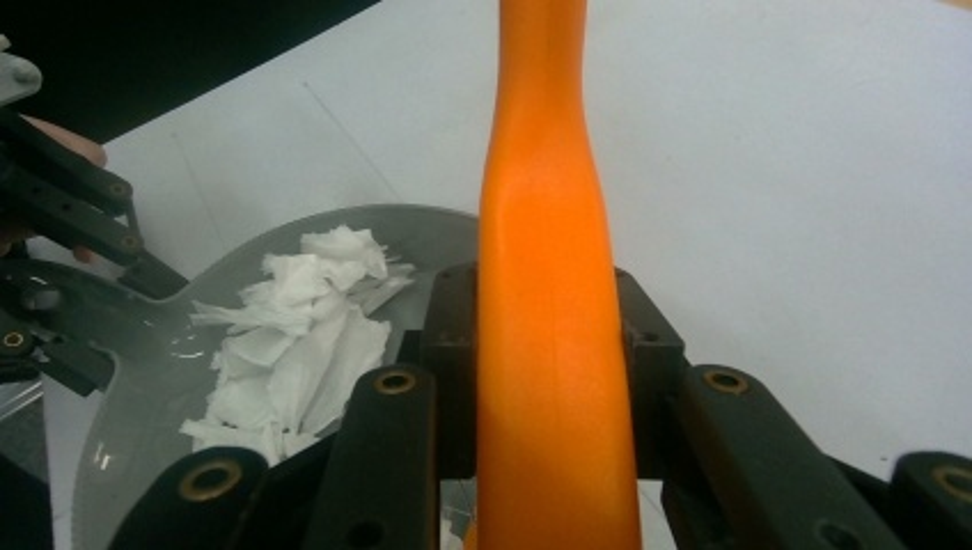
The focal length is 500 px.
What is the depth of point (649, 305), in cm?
8.8
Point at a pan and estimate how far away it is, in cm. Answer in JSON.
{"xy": [136, 379], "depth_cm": 19.0}
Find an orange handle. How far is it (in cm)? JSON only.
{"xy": [549, 264], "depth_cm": 8.4}
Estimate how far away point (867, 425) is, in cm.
16.8
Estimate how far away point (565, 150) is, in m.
0.095
